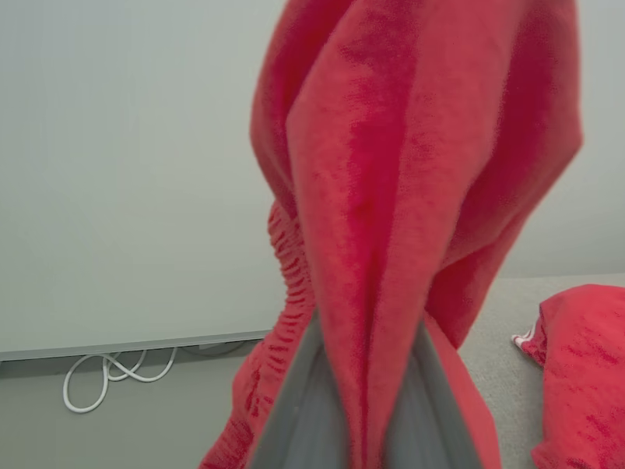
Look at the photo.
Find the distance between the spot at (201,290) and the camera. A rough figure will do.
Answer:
757 mm
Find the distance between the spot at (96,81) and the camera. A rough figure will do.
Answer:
596 mm
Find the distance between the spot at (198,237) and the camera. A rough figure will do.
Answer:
711 mm
